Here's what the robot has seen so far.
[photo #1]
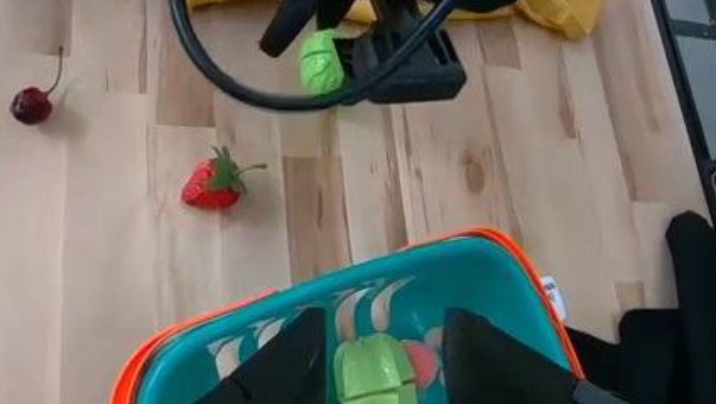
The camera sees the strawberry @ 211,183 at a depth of 32.8 cm.
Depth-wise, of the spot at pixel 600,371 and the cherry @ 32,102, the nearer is the cherry @ 32,102.
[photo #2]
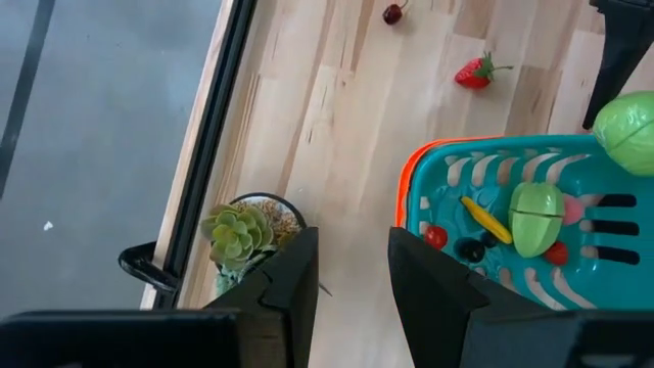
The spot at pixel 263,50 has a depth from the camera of 40.0 cm.
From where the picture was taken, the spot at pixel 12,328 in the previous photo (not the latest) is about 29.0 cm away.
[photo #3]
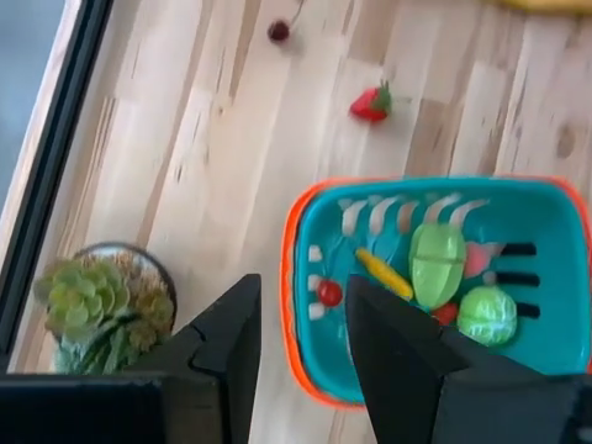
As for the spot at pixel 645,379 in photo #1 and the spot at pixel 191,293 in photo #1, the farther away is the spot at pixel 645,379 in photo #1.
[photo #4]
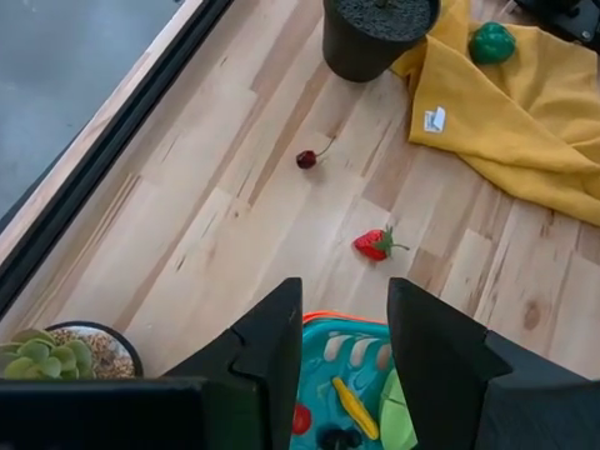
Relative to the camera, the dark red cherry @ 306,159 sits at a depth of 43.0 cm.
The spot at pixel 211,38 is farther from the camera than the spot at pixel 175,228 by 6.1 cm.
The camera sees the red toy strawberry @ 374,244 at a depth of 40.5 cm.
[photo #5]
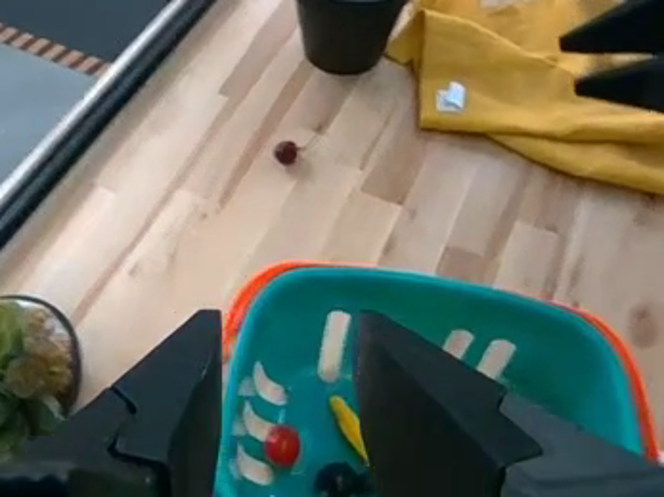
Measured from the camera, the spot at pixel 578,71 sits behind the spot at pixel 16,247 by 14.2 cm.
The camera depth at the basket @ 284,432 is 40.4 cm.
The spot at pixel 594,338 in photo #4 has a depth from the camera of 45.2 cm.
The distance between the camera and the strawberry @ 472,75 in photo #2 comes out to 34.9 cm.
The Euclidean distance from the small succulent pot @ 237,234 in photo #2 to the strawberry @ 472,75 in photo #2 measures 29.2 cm.
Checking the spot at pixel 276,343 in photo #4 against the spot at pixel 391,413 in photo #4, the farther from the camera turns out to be the spot at pixel 391,413 in photo #4.
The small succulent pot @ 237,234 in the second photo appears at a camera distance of 31.5 cm.
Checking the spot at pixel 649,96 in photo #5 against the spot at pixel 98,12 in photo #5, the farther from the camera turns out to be the spot at pixel 98,12 in photo #5.
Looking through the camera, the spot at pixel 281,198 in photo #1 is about 37.2 cm away.
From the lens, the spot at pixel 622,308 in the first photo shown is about 44.3 cm away.
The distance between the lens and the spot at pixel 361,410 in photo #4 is 37.6 cm.
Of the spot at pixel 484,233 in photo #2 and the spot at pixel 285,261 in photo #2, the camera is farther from the spot at pixel 484,233 in photo #2.
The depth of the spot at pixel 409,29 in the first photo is 28.9 cm.
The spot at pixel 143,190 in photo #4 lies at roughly 40.7 cm from the camera.
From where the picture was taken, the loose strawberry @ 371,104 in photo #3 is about 37.1 cm away.
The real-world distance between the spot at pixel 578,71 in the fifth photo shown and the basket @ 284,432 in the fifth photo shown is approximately 44.2 cm.
